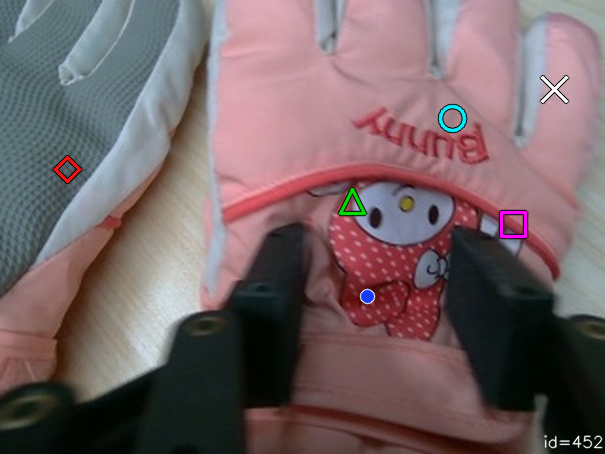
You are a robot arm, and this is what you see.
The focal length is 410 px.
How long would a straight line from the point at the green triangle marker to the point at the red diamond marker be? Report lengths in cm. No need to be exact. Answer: 9
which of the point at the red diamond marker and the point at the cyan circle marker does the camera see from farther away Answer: point at the red diamond marker
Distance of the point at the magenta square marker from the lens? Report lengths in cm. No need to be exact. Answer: 9
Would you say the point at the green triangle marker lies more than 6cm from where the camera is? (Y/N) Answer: Y
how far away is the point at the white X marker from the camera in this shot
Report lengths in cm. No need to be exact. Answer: 10
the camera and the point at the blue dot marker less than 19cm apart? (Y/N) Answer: Y
